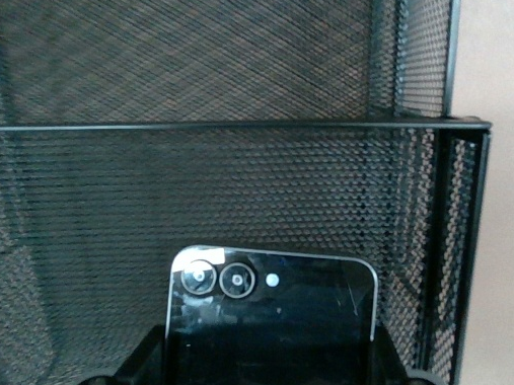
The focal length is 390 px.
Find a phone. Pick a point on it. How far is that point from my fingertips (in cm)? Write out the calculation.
Where the fingertips would meet: at (272, 341), depth ~ 16.4 cm
Phone: at (270, 329), depth ~ 13.4 cm
Forward = object depth - fingertip depth = 13.4 - 16.4 = -3.0 cm
Right of the fingertips ~ 0.1 cm
Down from the fingertips ~ -1.5 cm
Distance = sqrt(forward**2 + right**2 + down**2) = sqrt((-3.0)**2 + 0.1**2 + (-1.5)**2) = 3.4 cm
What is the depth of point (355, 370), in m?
0.14
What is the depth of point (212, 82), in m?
0.26
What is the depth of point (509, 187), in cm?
29.3
